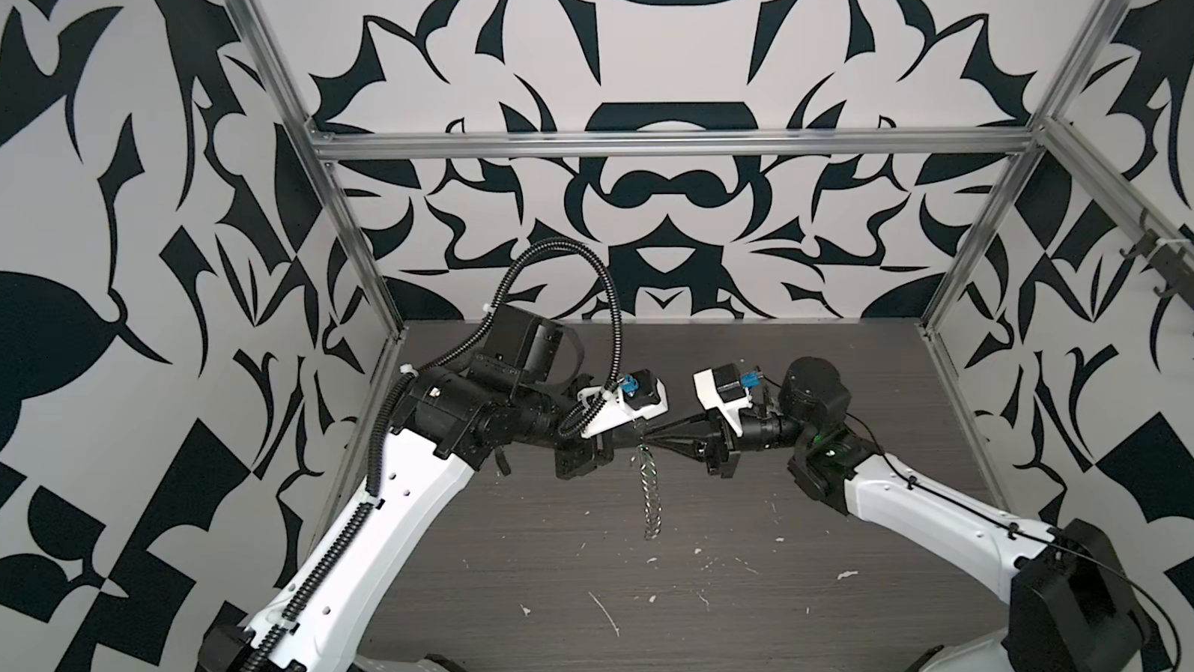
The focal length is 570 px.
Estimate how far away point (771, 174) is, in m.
1.015
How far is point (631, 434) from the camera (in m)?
0.637
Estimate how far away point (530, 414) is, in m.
0.544
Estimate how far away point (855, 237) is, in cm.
111.6
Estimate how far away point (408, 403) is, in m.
0.463
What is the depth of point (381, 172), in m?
1.011
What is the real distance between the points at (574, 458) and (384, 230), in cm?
75.7
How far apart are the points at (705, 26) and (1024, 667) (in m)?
0.859
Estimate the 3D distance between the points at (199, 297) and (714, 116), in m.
0.788
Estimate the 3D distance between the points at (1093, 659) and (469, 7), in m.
1.019
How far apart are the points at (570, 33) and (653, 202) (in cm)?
31.2
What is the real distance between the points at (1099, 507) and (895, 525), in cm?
43.1
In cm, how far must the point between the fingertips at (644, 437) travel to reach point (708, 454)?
7.7
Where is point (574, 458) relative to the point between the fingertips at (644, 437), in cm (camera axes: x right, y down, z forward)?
-7.4, 1.3, -7.7
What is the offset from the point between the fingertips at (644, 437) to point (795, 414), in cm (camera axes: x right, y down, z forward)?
16.6, -3.0, -4.3
